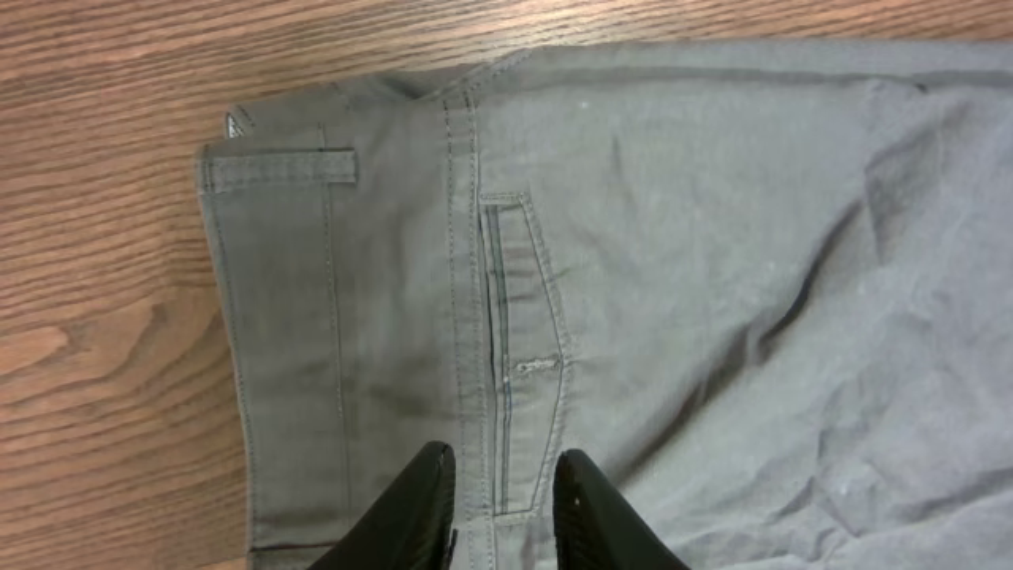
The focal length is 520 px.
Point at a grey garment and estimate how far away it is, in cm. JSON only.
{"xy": [641, 254], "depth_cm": 21.0}
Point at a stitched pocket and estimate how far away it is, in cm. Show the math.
Pixel: (526, 357)
Endpoints: (517, 195), (532, 508)
Size in pixels = √((532 - 517)² + (508 - 195)²) = 313 px
True size ≈ 13.2 cm
Depth = focal length · true size / size in pixels = 520 · 13.2 / 313 = 21.9 cm
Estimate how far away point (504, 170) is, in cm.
19.6
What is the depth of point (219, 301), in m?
0.208
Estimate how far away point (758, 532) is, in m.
0.238
